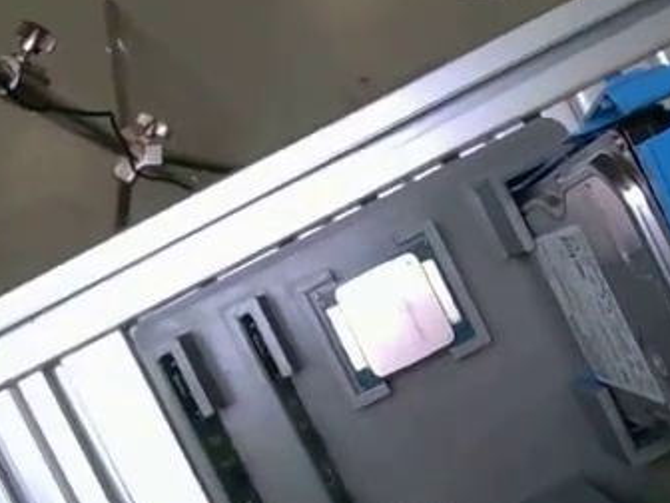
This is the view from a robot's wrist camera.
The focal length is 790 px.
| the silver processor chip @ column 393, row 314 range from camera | 0.319 metres |
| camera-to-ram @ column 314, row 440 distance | 0.328 metres |
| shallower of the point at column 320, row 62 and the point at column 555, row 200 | the point at column 555, row 200 |
